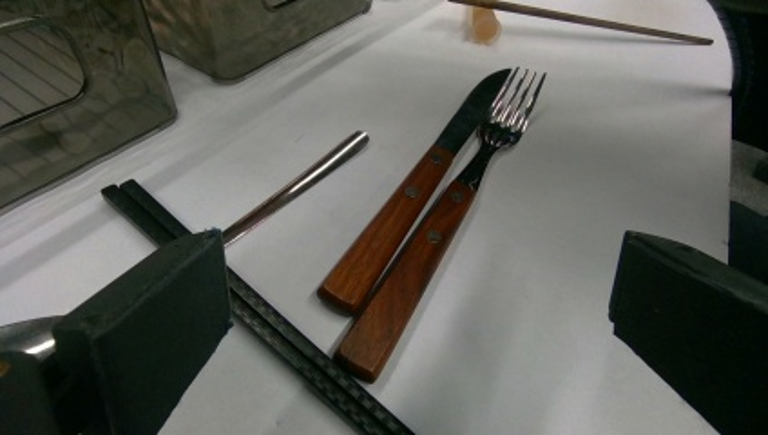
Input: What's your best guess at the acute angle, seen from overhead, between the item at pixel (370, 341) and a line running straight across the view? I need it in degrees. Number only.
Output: 60
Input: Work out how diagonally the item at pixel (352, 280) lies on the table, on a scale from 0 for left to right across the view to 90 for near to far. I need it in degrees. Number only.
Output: 62
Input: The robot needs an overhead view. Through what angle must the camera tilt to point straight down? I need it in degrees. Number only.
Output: 39
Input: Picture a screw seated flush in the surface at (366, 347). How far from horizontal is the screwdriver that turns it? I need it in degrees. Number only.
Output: 89
